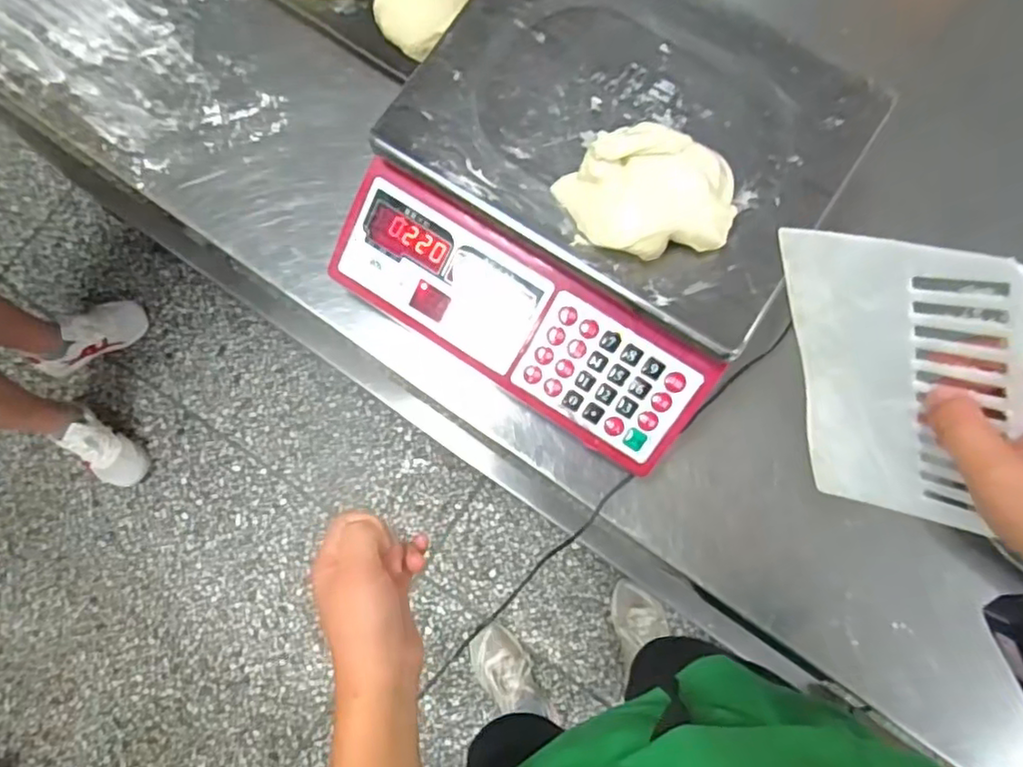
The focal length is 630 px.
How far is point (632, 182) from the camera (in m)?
0.384
